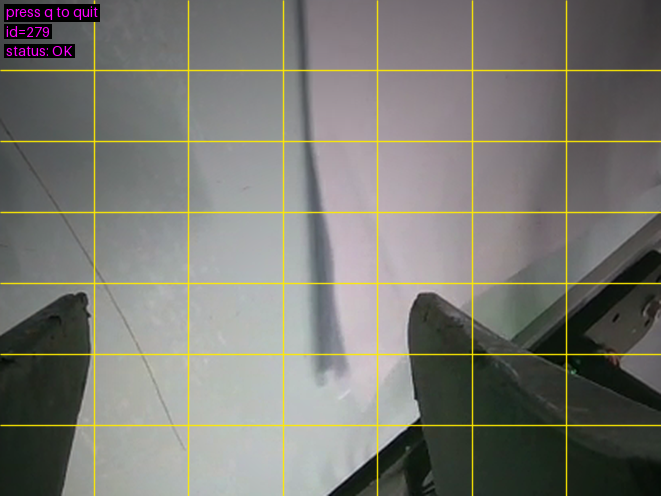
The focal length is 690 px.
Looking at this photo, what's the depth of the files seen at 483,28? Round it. about 22 cm
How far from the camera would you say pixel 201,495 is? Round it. about 24 cm
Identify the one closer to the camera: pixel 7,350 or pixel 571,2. pixel 7,350
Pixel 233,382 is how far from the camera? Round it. about 22 cm
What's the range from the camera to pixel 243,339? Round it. about 22 cm
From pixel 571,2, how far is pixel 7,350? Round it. about 22 cm
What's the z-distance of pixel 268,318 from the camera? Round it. about 22 cm
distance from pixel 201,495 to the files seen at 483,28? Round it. about 18 cm
